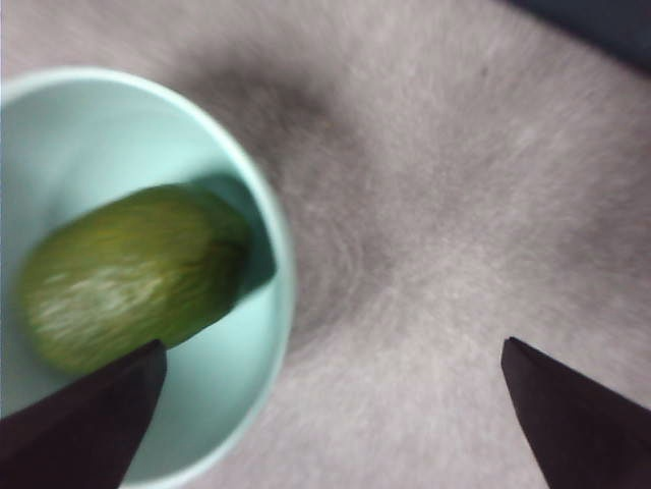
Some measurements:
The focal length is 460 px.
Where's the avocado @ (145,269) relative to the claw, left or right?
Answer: left
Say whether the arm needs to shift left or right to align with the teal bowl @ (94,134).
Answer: left
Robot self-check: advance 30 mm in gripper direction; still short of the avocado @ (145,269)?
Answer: nope
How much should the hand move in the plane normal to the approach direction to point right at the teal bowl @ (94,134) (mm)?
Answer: 80 mm left, then 50 mm up
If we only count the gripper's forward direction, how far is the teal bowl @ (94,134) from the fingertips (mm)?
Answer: 51 mm
